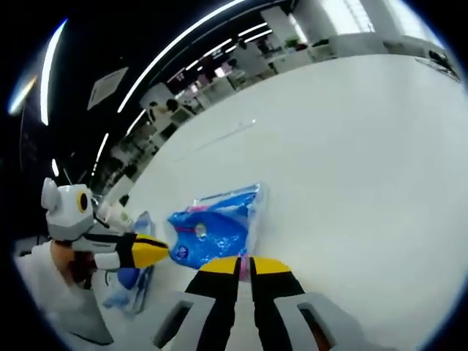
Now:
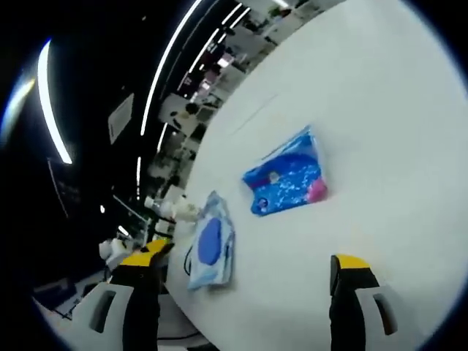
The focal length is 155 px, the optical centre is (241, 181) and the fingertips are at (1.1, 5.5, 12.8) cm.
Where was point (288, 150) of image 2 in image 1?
[221, 209]
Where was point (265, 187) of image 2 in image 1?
[190, 236]
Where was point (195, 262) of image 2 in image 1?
[114, 278]
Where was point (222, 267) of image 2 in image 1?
[134, 297]
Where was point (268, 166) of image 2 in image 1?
[198, 216]
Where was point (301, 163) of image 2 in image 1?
[231, 228]
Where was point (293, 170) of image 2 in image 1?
[221, 231]
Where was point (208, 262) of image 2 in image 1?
[124, 285]
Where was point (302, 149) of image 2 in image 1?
[235, 216]
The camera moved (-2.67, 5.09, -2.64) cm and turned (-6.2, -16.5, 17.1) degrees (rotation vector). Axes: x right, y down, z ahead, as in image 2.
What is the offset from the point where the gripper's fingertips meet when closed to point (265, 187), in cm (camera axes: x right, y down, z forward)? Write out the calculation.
In image 1: (190, 236)
Lens distortion: too large to triangulate
Depth: about 22.7 cm
Right of the camera = (x - centre x) * depth / focal length = (265 - 241) * 22.7 / 155 = 3.5 cm
Down from the camera = (y - centre y) * depth / focal length = (187 - 181) * 22.7 / 155 = 0.9 cm
Offset = (right, down, depth) - fingertips = (3.5, 0.9, 22.7) - (1.1, 5.5, 12.8) = (2.4, -4.6, 9.9) cm
If I closed now, would that point be between the fingertips? no
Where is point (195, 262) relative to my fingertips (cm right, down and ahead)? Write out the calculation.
In image 1: (114, 278)
Lens distortion: too large to triangulate
Depth: about 28.2 cm
Right of the camera: about -9.6 cm
Down from the camera: about 16.8 cm
Offset = (right, down, depth) - fingertips = (-9.6, 16.8, 28.2) - (1.1, 5.5, 12.8) = (-10.7, 11.3, 15.4) cm
If I closed now, would that point be between the fingertips? no
